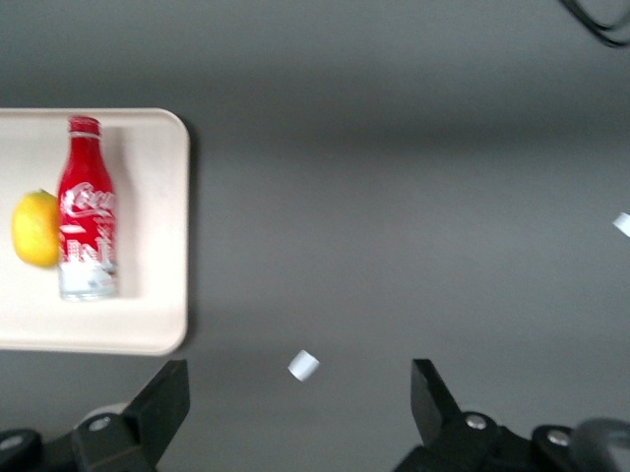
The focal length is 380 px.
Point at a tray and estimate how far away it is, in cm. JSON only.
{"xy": [157, 236], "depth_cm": 41.3}
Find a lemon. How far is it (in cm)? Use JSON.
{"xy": [36, 227], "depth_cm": 37.2}
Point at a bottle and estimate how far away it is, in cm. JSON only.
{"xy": [87, 211], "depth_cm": 37.0}
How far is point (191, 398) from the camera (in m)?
0.413
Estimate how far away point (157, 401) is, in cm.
11.4
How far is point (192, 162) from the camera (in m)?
0.416
